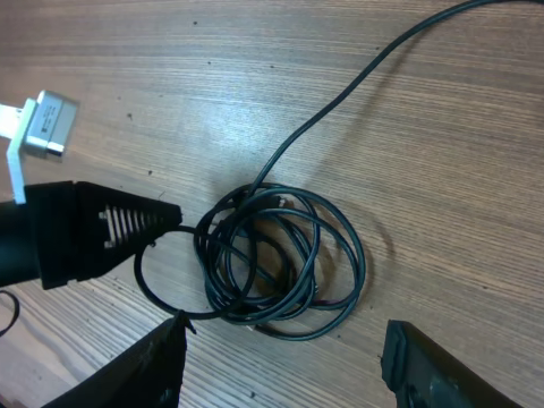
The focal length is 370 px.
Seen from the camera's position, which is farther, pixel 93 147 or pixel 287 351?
pixel 93 147

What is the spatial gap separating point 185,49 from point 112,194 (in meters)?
0.224

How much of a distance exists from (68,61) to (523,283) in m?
0.576

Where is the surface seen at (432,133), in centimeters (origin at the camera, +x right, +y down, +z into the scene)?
(13.0, -5.8, 29.1)

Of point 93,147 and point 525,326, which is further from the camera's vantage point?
point 93,147

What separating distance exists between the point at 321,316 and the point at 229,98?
23.4 centimetres

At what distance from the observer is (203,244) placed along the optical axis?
36.2cm

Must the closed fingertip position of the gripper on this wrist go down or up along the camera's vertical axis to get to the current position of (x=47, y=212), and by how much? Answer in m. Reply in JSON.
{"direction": "up", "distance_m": 0.029}

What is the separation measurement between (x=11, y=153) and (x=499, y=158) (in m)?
0.342

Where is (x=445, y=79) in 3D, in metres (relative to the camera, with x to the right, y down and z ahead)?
(0.141, -0.101, 0.290)

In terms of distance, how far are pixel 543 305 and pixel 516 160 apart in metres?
0.106

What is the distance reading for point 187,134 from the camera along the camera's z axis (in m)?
0.404

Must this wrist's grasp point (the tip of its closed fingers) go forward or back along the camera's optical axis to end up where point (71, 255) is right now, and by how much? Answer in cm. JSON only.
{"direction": "forward", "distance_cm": 14.6}

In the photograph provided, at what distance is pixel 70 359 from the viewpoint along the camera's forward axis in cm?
45.9

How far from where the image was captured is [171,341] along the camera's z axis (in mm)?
85

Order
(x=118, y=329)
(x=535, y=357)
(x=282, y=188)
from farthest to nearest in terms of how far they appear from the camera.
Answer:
(x=118, y=329) → (x=282, y=188) → (x=535, y=357)

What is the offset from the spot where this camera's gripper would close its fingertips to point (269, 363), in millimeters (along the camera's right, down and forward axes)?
(-7, 113, 246)

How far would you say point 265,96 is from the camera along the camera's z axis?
0.364m

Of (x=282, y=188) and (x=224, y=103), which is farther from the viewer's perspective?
(x=224, y=103)

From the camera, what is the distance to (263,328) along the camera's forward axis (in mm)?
345

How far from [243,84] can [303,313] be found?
23.3cm

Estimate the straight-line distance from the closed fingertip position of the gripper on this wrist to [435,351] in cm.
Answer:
3.6

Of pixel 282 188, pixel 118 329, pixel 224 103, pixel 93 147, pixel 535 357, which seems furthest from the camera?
pixel 93 147

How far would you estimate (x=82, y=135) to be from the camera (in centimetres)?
48.0

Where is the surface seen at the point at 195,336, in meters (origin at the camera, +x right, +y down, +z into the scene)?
(-0.078, 0.135, 0.379)

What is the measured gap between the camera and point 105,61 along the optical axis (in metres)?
0.472

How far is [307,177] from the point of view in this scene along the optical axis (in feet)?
1.107
